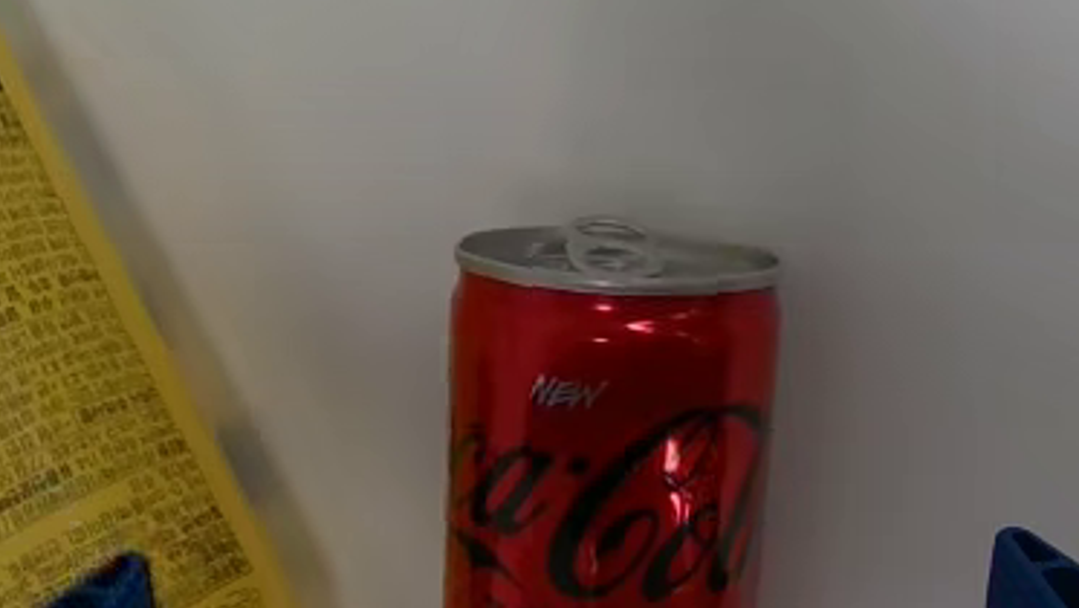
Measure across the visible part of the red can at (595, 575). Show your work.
Real size: about 4.7 cm
Endpoints: (449, 572), (755, 580)
Size in the image = sqrt((755 - 449)^2 + (580 - 572)^2) = 306 px
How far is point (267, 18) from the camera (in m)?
0.24
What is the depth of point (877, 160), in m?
0.19
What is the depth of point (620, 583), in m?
0.16
